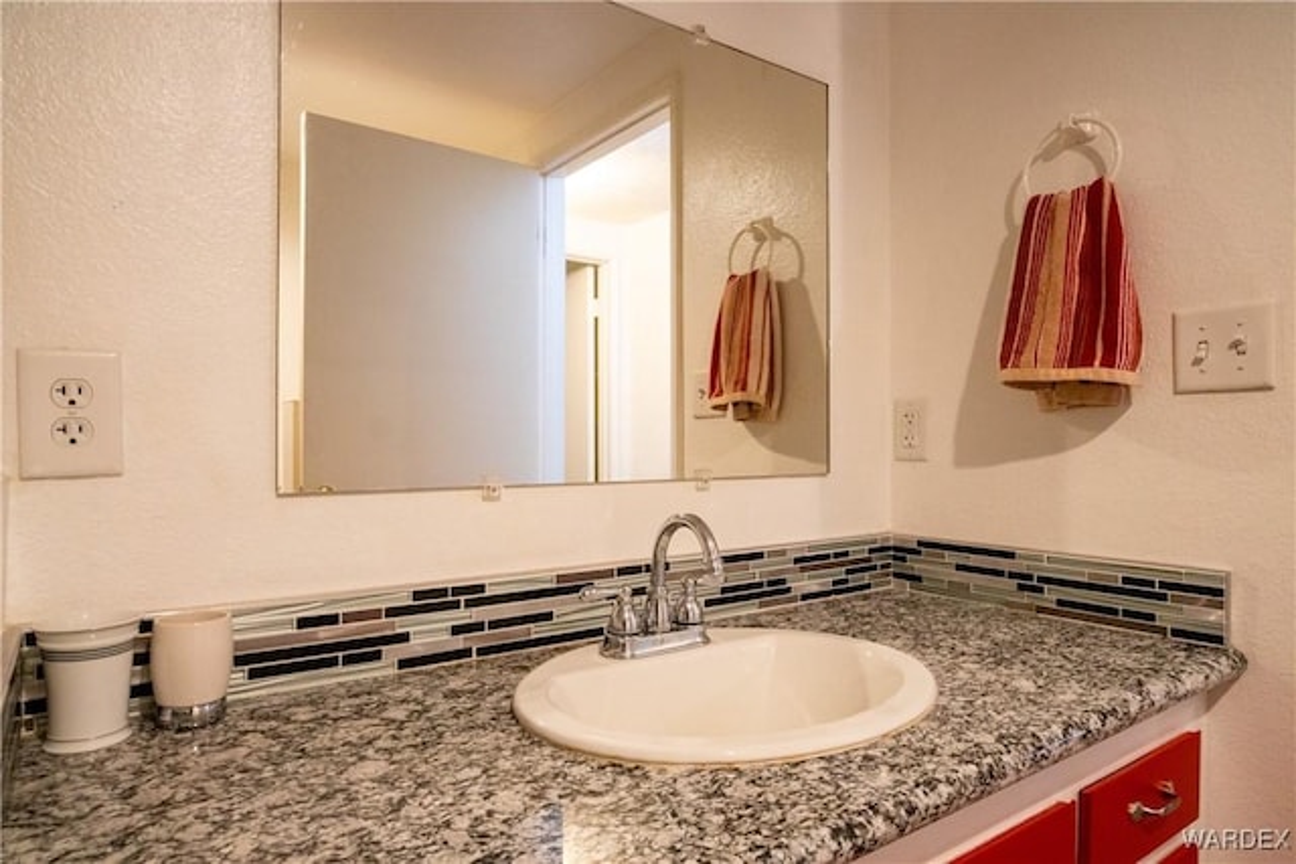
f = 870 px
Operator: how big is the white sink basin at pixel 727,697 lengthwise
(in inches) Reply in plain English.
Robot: I'd say 18.7 inches.
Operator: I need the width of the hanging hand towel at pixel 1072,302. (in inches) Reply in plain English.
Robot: It measures about 6.5 inches.
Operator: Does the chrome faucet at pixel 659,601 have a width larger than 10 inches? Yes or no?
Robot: no
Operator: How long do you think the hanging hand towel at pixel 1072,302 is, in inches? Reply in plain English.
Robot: Roughly 11.2 inches at its longest.
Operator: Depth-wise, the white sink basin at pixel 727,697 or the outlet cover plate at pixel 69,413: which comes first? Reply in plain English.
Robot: Should be the outlet cover plate.
